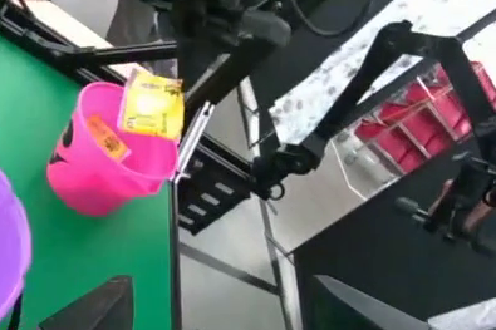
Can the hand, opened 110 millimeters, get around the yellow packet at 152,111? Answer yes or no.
yes
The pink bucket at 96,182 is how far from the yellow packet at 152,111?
Best guess: 105 millimeters.
